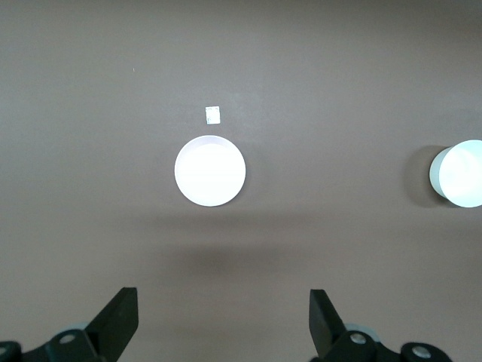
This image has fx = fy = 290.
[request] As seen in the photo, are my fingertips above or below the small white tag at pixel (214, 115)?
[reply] below
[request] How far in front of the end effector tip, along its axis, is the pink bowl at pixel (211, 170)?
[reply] roughly 37.3 cm
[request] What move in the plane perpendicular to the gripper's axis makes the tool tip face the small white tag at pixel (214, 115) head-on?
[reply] 4.3 cm left / 15.4 cm up
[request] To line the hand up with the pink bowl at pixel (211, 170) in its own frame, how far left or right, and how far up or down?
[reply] 4.9 cm left / 5.4 cm up
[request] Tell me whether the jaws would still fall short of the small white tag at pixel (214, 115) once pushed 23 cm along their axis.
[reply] yes
